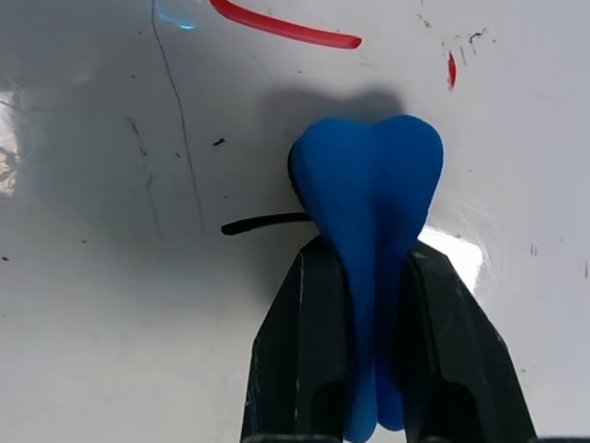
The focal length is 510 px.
The depth of the blue eraser seen at (367,187) is 107 mm.
In camera coordinates, the point at (31,147) has a depth of 120 mm.
Of the point at (338,400) and the point at (275,214), the one nearer the lens is the point at (338,400).
As for the point at (358,268) and the point at (582,318), the farther away is the point at (582,318).
As the crow flies, the point at (582,318) to the blue eraser seen at (367,187) is 94 mm.
The camera sees the point at (118,201) at a depth of 126 mm.
